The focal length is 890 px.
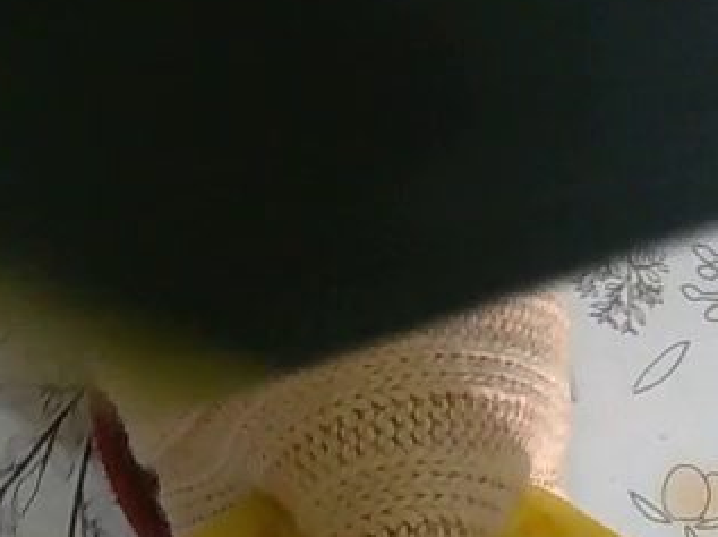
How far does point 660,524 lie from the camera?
0.491 ft

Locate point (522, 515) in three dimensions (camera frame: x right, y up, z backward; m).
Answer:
(0.015, -0.023, -0.085)

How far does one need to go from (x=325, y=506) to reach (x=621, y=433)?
0.289ft

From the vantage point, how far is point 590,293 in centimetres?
15.6

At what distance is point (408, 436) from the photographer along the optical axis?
78 mm

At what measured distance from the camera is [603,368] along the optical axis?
0.154 m

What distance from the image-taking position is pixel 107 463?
13.5 centimetres

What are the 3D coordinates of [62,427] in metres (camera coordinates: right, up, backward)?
(-0.046, -0.024, -0.139)

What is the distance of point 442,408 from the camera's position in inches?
3.15

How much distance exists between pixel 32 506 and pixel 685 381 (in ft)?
0.360

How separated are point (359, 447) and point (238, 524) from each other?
14 mm

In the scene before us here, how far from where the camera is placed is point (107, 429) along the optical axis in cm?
13.5

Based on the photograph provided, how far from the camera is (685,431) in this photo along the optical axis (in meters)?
0.154
